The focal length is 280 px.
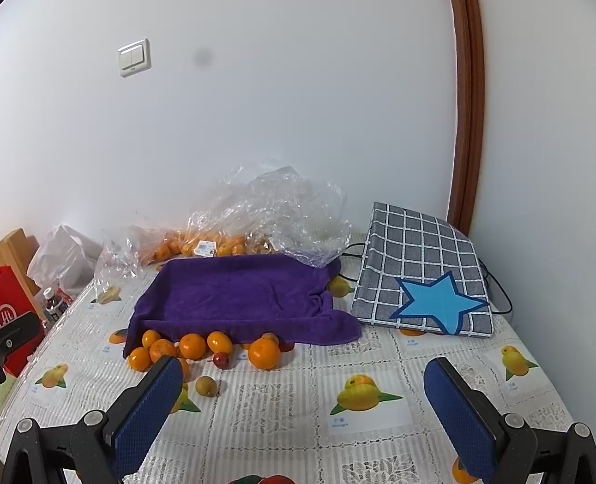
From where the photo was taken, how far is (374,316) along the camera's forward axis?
406mm

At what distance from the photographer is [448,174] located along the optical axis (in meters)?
0.67

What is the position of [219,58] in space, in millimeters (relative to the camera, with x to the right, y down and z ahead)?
(-180, -432, 547)

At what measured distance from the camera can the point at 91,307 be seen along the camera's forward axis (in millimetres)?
485

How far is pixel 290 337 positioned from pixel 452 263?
34.3cm

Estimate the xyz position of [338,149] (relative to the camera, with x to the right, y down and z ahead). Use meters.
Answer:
(0.095, -0.224, 0.655)

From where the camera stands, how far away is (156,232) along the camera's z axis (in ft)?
2.18

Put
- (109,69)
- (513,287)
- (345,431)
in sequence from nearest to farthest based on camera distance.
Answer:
(345,431), (513,287), (109,69)

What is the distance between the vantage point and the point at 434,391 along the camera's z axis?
91mm

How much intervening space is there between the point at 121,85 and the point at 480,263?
101.3 centimetres

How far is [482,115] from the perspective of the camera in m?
0.53

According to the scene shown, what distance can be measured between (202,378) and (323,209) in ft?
1.23

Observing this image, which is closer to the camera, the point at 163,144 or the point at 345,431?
the point at 345,431

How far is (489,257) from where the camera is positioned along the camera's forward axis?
57.5 centimetres

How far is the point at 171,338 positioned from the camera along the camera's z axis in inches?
15.56

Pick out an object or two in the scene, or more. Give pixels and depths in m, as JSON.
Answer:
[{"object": "small tan round fruit", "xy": [206, 386], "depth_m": 0.304}, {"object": "blue star", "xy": [440, 302], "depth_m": 0.414}, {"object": "small red fruit", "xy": [221, 358], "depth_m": 0.347}]

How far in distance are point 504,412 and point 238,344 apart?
38.6 centimetres
